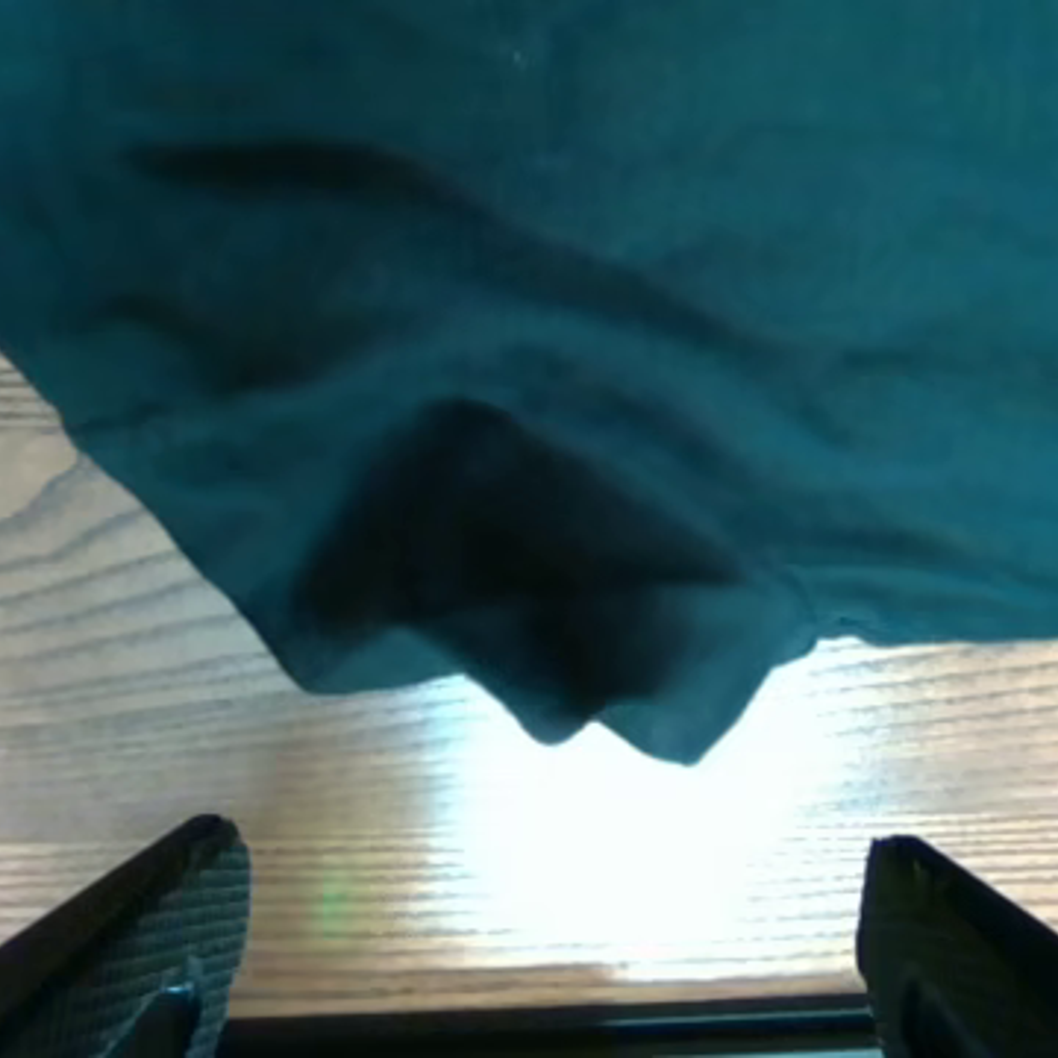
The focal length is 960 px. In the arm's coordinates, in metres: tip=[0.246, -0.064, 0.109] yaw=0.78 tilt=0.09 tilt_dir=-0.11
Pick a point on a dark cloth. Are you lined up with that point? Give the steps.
Dark cloth: pixel (627, 339)
Spot straight below the gripper: (527, 410)
Error right in the picture ~ 0.020 m
Error up in the picture ~ 0.014 m
Picture right, in the arm's axes = (cos(yaw), sin(yaw)) = (cos(0.78), sin(0.78)) = (0.711, 0.703)
Picture up, in the arm's axes = (-sin(yaw), cos(yaw)) = (-0.703, 0.711)
Move = error right * picture right + error up * picture up = 0.020 * (0.711, 0.703) + 0.014 * (-0.703, 0.711) = (0.004, 0.024) m
Target = tip + move = (0.246, -0.064) + (0.004, 0.024) = (0.250, -0.040) m
Distance to move = sqrt(0.004**2 + 0.024**2) = 0.024 m
Lined up (within 0.02 m)? 0.024 >= 0.02, so no
